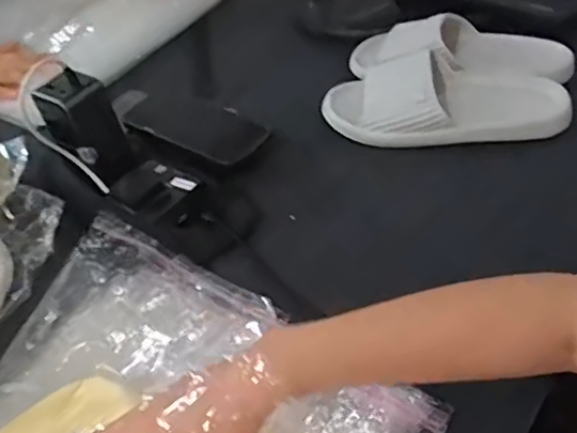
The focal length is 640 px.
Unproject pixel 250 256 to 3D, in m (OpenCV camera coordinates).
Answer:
(-0.033, 0.037, 0.604)

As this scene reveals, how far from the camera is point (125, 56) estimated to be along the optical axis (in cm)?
97.9

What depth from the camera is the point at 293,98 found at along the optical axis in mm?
801

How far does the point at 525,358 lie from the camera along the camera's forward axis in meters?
0.38

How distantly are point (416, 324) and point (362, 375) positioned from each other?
0.05 m

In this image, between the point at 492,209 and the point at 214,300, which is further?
the point at 492,209

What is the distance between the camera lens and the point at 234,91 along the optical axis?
0.83 m

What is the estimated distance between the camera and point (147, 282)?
535mm

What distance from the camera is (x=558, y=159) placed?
662 mm

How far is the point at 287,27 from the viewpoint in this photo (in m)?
0.85

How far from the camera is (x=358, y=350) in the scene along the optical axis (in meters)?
0.40

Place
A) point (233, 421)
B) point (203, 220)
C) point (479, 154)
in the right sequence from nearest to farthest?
point (233, 421) < point (203, 220) < point (479, 154)

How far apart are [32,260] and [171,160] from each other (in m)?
0.17

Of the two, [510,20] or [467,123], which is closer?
[467,123]

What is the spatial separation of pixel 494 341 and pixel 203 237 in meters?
0.32

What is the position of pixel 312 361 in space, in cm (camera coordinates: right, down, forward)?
(1.7, 9.0, 39.7)

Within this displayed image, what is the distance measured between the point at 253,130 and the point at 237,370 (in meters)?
0.36

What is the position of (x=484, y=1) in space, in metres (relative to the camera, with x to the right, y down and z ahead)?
(0.258, -0.280, 0.810)

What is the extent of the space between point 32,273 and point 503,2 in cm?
63.5

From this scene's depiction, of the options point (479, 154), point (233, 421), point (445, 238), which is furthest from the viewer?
point (445, 238)

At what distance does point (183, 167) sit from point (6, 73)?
379 millimetres

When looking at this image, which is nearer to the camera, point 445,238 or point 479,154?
point 479,154

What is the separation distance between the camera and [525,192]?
2.324 ft
